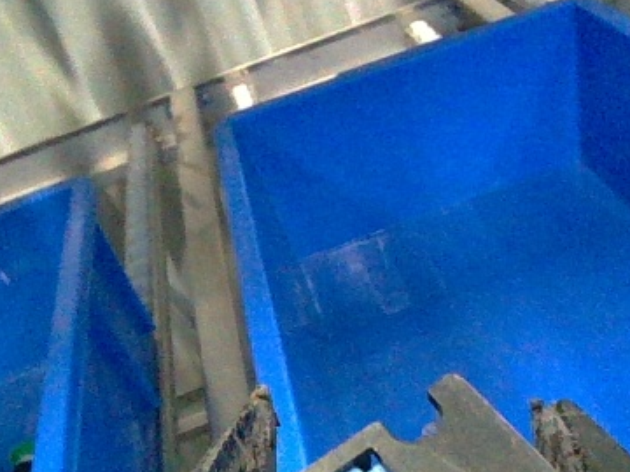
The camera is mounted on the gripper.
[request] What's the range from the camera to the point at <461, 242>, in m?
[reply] That's 0.680 m.
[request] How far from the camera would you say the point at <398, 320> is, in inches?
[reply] Maybe 24.4 in.
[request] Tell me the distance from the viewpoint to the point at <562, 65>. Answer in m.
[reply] Roughly 0.655 m.
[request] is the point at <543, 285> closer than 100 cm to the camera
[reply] Yes.
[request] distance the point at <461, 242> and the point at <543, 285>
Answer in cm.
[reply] Around 10.6 cm, point to point.
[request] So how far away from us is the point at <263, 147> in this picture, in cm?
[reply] I'd estimate 65.2 cm.
